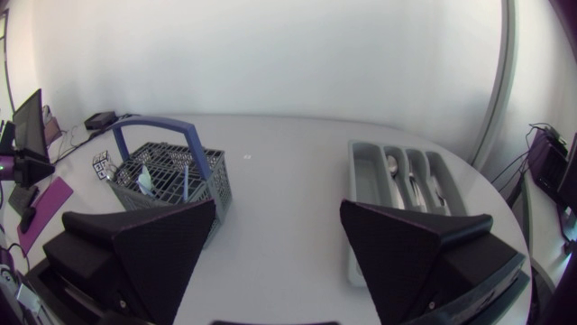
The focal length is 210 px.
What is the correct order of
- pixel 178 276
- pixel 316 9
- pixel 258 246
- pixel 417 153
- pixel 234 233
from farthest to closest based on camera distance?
pixel 316 9, pixel 417 153, pixel 234 233, pixel 258 246, pixel 178 276

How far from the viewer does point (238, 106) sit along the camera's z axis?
2.590ft

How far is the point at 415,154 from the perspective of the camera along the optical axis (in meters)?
0.463

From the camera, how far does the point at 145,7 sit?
1.891ft

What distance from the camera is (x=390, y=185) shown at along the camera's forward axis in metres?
0.370

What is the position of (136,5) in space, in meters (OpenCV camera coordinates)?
(-0.645, -0.657, 0.568)

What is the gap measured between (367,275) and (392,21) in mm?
735

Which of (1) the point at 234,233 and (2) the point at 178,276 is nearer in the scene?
(2) the point at 178,276

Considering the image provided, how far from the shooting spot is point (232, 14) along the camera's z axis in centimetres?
59.0

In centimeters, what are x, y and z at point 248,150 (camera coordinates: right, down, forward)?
(-9.1, -0.5, 58.5)

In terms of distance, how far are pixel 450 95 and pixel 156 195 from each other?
38.11 inches

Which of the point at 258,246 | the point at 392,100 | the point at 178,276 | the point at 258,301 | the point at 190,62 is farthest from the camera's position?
the point at 190,62

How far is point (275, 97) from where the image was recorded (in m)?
0.745

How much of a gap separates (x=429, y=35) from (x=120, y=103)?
1.490 m

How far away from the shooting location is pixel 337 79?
0.667m

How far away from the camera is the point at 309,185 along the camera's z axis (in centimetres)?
45.8

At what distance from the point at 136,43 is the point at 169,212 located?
3.353 ft

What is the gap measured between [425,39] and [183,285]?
2.734 ft

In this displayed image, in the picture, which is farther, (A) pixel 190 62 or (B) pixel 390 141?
(A) pixel 190 62

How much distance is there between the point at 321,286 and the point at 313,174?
0.892 ft

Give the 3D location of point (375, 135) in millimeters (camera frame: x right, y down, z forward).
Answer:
(322, -55, 640)

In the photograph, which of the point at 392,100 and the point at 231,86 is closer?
the point at 392,100

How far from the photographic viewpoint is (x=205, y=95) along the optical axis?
78.2cm
